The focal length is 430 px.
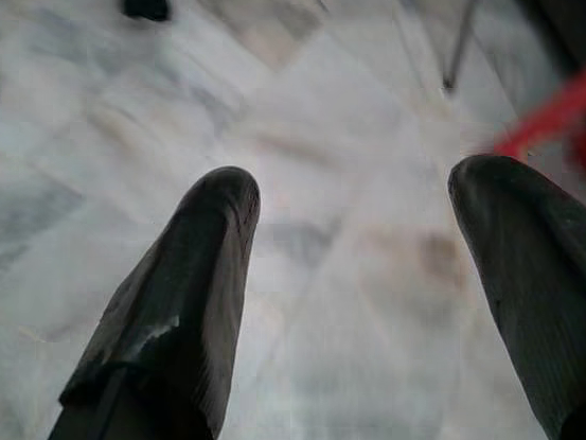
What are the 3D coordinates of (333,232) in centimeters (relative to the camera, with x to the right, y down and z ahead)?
(8.3, 2.4, 87.0)

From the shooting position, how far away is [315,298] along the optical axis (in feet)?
2.66

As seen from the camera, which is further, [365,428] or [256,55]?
[256,55]

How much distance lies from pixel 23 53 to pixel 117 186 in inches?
15.14

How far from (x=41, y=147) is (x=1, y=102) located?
0.14 meters

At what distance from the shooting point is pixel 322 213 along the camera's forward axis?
880mm

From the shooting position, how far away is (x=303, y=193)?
0.89 meters

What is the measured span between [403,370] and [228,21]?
0.89 meters

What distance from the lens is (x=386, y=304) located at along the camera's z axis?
0.84 meters

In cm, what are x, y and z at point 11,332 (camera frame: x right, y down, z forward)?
(-45.9, 18.3, 69.7)

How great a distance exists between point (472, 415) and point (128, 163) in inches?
31.79

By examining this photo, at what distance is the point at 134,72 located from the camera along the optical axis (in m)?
0.93

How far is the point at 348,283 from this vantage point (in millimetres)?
837

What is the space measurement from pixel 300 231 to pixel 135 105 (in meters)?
0.45

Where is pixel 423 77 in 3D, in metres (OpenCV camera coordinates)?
(0.340, -0.370, 1.092)

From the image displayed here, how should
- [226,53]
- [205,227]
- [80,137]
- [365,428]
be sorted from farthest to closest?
[226,53], [80,137], [365,428], [205,227]

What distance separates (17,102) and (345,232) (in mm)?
728

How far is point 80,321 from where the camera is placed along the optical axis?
2.394 ft

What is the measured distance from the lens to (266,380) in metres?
0.74

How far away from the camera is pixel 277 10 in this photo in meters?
1.10

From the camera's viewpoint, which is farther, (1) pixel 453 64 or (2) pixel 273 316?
(1) pixel 453 64

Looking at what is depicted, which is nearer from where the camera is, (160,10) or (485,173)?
(485,173)

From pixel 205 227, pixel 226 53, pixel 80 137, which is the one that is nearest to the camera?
pixel 205 227
